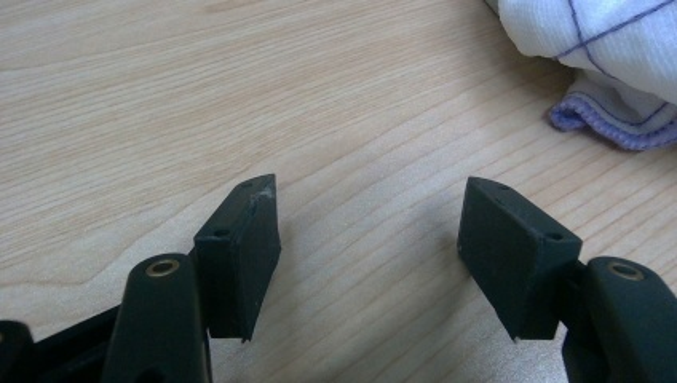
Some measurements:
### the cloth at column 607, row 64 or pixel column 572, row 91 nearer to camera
The cloth at column 607, row 64

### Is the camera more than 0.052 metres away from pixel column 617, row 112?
Yes

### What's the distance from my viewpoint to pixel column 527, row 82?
0.142 metres

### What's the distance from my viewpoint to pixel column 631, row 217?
0.112 metres

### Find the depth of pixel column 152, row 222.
0.111 metres

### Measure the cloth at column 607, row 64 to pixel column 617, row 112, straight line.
0.027 metres

